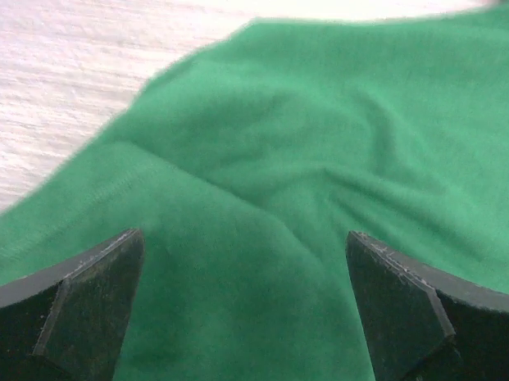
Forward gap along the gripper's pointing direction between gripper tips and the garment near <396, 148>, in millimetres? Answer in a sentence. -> For the fingertips to be even with the garment near <396, 148>, the arm must advance 66 mm.
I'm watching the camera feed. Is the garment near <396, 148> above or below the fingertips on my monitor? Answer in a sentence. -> In the camera image, the garment near <396, 148> is above the fingertips.
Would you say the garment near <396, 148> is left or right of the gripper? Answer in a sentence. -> To bring the tool in line with the garment near <396, 148>, nudge it right.
